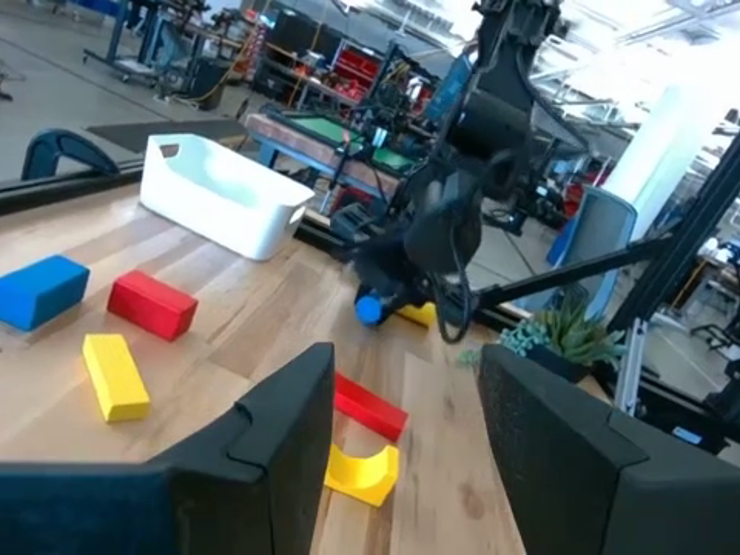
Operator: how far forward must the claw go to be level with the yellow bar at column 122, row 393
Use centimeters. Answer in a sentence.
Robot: The remaining forward travel before the fingers are even with the yellow bar at column 122, row 393 is 17.3 cm.
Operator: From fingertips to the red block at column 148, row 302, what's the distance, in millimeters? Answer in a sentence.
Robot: The red block at column 148, row 302 is located 340 mm from the end effector's fingertips.
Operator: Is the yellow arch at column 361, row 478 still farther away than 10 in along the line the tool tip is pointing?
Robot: no
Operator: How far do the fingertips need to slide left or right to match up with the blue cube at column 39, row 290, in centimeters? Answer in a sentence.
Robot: Laterally, the blue cube at column 39, row 290 lies away from the gripper tips by 23.9 cm left.
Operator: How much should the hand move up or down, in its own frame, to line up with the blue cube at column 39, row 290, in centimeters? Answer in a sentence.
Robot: The gripper's vertical error to the blue cube at column 39, row 290, expressed in its own frame, is 6.6 cm down.
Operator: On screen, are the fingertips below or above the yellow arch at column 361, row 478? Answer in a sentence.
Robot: In the image, the fingertips are above the yellow arch at column 361, row 478.
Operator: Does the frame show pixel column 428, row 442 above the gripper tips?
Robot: No.
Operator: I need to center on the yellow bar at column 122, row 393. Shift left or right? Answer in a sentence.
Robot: Relative to the gripper, the yellow bar at column 122, row 393 is on the left.
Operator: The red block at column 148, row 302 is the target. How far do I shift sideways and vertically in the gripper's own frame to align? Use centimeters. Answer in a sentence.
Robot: In gripper coordinates, pointing the fingers straight at the red block at column 148, row 302 calls for a shift of 18.7 cm left and 9.4 cm down.
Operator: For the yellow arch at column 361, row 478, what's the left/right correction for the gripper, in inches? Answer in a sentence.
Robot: Taken left-right from the claw, the yellow arch at column 361, row 478 is located 0.7 in left.
